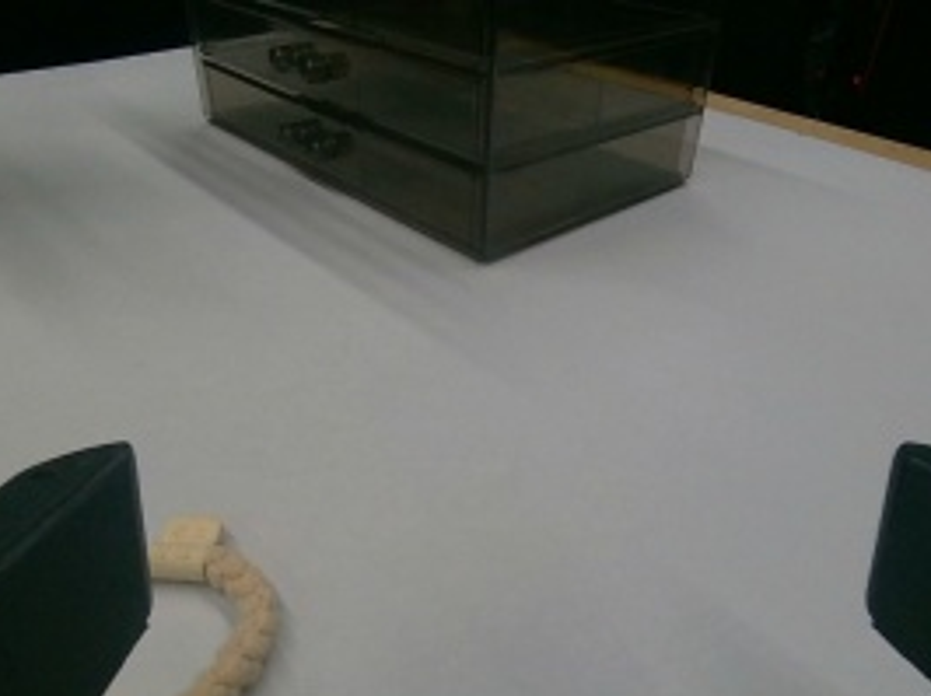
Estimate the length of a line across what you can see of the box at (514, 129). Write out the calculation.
Physical size: about 24.7 cm
Opposite edges: (222, 129), (698, 129)
Size in pixels = 698 - 222 = 476 px
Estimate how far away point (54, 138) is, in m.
0.415
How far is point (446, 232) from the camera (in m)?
0.301
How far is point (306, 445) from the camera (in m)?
0.207
